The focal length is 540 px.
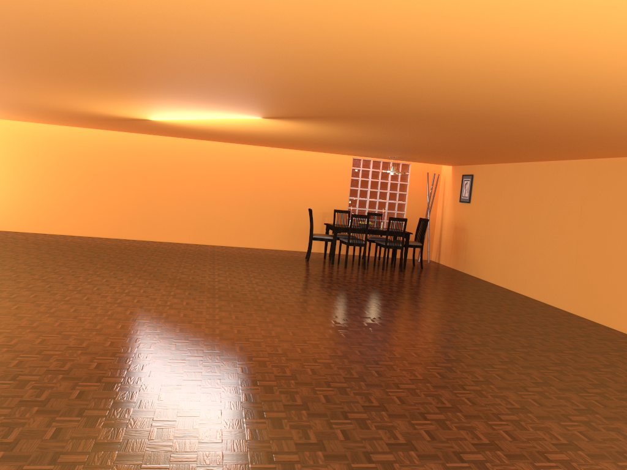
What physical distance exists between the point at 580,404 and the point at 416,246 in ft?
17.9

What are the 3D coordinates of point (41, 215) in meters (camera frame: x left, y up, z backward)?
(4.35, 0.32, -8.70)

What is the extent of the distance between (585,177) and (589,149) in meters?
1.09

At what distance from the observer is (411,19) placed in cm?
181

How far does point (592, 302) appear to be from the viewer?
5.75 m

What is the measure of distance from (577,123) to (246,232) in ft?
21.0

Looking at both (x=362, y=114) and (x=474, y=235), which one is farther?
(x=474, y=235)

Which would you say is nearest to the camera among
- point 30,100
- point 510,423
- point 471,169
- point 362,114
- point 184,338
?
point 510,423

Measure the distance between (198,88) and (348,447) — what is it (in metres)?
2.45

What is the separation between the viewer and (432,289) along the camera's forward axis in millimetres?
6809

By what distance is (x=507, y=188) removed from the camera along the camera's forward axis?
758 centimetres

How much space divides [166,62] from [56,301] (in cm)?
258

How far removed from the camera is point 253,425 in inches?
100

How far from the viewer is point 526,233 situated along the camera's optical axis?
7.03m

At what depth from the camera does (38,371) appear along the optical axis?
2.95 meters

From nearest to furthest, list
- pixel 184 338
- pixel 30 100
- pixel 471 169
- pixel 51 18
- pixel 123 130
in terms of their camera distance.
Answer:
pixel 51 18
pixel 184 338
pixel 30 100
pixel 123 130
pixel 471 169

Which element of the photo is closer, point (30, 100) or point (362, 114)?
point (362, 114)

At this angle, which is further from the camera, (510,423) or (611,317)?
(611,317)

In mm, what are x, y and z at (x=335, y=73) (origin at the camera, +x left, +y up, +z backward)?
(-111, 821, -2762)

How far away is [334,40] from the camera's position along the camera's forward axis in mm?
2140

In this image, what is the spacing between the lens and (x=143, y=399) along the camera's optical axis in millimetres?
2718

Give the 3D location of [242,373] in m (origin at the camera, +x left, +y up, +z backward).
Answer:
(0.42, -0.82, -3.21)

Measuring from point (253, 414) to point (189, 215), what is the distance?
6790 millimetres
